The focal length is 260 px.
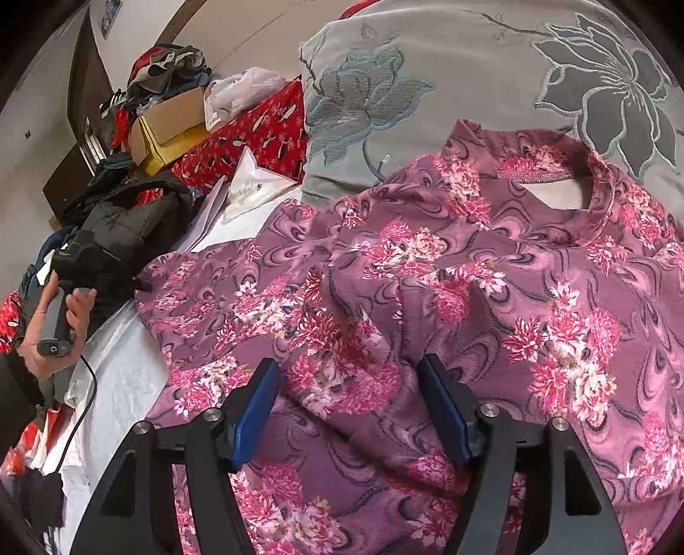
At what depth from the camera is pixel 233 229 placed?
16.98 inches

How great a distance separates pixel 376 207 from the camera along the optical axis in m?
0.198

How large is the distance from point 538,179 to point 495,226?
0.209ft

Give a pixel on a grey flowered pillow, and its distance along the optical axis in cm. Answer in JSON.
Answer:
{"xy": [428, 86], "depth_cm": 18.0}

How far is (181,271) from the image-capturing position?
30.3 centimetres

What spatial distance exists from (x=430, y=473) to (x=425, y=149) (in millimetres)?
236

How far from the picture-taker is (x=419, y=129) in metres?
0.202

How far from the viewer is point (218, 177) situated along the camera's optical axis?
0.561 meters

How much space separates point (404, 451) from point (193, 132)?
0.890m

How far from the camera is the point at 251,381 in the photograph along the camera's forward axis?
0.096 metres

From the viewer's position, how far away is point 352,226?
206mm

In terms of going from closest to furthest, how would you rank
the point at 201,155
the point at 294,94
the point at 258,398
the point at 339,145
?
the point at 258,398 < the point at 339,145 < the point at 294,94 < the point at 201,155

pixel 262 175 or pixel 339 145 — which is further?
pixel 262 175

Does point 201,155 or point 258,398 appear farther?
point 201,155

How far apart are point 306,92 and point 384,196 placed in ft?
0.655

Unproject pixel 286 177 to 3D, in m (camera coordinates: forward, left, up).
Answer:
(0.465, 0.116, 0.216)

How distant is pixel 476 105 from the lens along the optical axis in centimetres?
16.4

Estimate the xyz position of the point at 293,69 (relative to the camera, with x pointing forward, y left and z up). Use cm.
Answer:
(42.3, 11.9, 49.3)
